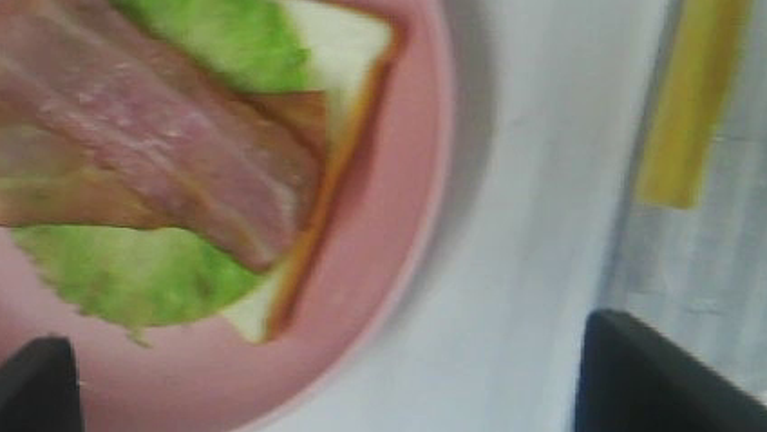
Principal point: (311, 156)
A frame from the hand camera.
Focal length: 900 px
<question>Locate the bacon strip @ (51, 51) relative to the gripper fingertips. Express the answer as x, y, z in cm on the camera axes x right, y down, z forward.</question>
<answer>(-8.3, -6.4, 16.9)</answer>
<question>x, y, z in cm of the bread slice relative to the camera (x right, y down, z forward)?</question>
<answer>(1.2, -3.4, 27.3)</answer>
